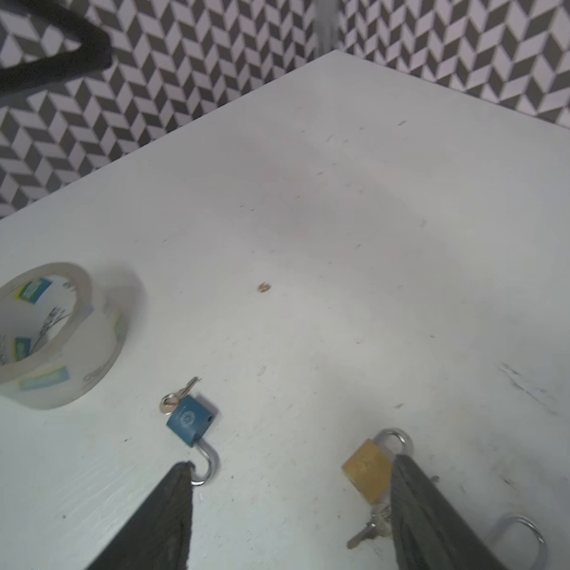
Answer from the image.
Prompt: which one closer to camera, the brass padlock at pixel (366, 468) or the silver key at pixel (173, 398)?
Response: The brass padlock is closest.

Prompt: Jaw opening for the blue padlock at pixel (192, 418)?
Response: It's about 2.6 cm across.

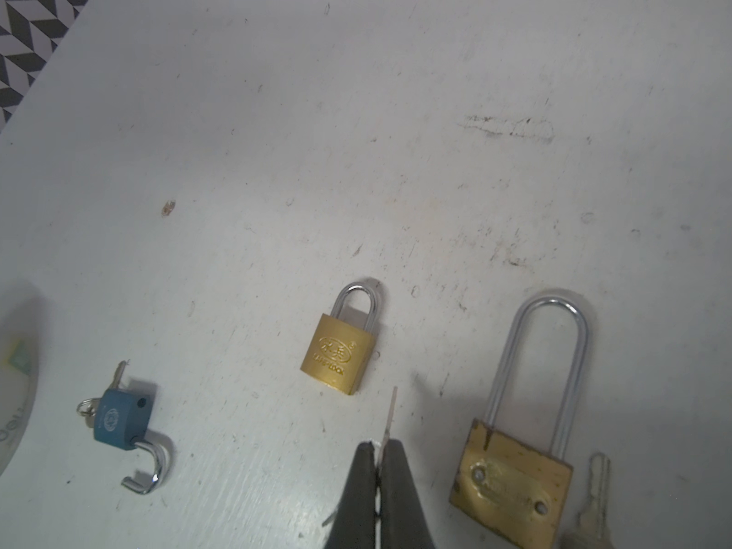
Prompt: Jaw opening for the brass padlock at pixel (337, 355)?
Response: It's about 2.6 cm across.

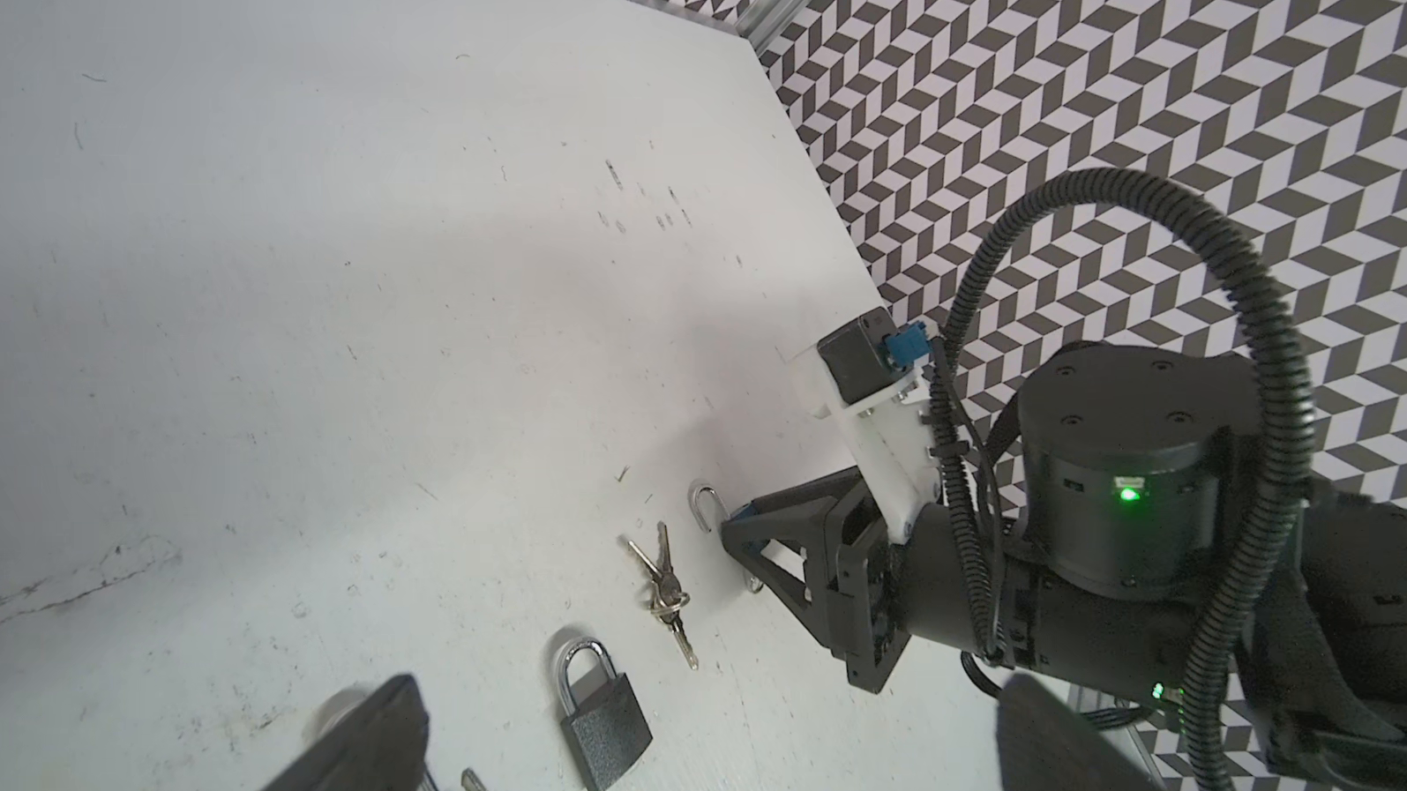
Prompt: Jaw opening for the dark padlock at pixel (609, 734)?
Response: It's about 3.1 cm across.

